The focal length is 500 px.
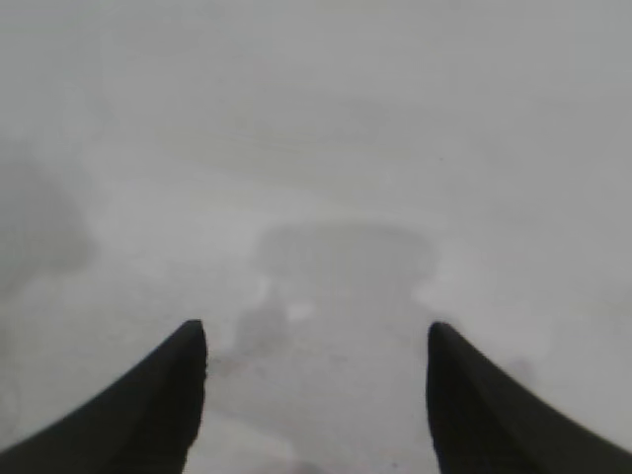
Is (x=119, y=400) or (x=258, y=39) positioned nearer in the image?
(x=119, y=400)

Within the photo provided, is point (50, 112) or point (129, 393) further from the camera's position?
point (50, 112)

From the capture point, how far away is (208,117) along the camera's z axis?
0.831 feet

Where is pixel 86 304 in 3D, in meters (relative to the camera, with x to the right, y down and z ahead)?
(-0.111, 0.037, 0.243)

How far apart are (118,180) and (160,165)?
22 mm

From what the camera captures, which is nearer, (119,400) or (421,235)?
(119,400)

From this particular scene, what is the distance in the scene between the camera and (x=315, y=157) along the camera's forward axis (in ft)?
0.806

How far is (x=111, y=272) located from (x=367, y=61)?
0.531 feet

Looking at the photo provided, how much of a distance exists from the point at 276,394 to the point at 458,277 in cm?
9.8

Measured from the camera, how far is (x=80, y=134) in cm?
25.7

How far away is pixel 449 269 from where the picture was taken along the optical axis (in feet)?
0.761

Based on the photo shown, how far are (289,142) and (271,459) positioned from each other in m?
0.146

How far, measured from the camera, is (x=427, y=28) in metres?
0.254

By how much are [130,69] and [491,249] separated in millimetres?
199

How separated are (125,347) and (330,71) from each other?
165 millimetres

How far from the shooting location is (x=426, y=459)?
0.721ft

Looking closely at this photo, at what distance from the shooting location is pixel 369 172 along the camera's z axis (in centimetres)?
24.3

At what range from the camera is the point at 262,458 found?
0.225 meters

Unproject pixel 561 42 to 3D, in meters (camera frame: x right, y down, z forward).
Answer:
(0.117, -0.089, 0.247)

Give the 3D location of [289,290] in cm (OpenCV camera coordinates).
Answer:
(-1.4, 3.0, 23.6)

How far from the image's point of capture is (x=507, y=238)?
23.3cm
